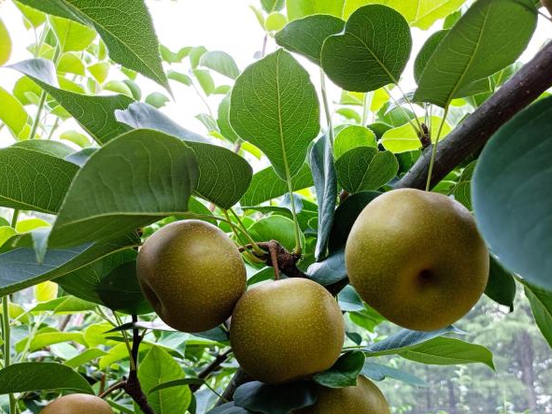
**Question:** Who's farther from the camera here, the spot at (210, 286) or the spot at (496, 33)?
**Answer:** the spot at (210, 286)

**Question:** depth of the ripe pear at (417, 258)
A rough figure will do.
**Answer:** approx. 44 centimeters

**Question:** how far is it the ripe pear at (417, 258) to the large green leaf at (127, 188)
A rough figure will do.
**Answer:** approx. 16 centimeters

